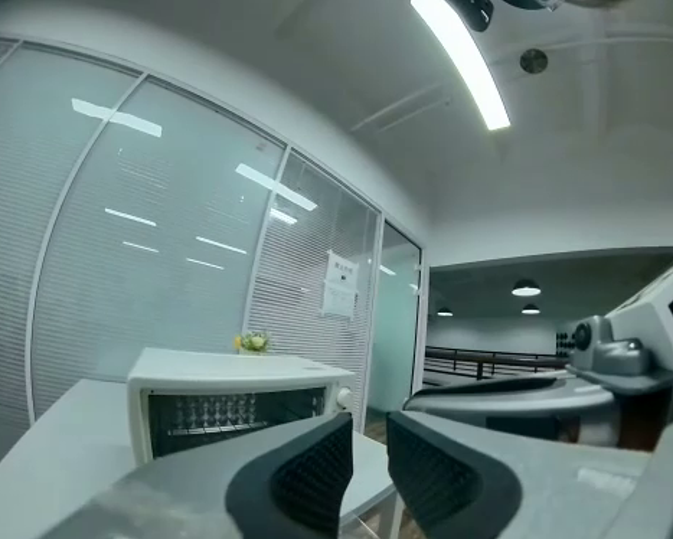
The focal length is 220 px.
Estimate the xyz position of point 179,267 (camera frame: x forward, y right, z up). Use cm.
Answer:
(101.1, -79.7, 3.1)

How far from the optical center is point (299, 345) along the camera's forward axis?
1.37 metres

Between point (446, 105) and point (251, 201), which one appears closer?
point (251, 201)

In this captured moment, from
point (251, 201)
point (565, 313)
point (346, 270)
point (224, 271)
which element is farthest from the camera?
point (565, 313)

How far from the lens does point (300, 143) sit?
1.61 m

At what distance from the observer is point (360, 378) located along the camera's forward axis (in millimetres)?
1667

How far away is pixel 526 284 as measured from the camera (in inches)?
104.74

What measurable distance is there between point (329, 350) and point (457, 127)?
2794 mm

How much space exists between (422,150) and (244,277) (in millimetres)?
2667

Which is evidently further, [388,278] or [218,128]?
[388,278]

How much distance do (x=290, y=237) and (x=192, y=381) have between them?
1259 mm

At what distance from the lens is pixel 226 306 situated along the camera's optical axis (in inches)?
44.66

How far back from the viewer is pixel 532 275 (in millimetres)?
3287

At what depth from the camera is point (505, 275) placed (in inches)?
141.66

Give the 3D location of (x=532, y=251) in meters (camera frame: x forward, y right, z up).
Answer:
(1.760, 2.016, 0.258)

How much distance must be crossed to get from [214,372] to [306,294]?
1161 millimetres

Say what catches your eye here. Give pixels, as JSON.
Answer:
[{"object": "toaster oven", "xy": [235, 397]}]

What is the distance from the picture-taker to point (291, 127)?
1572 mm
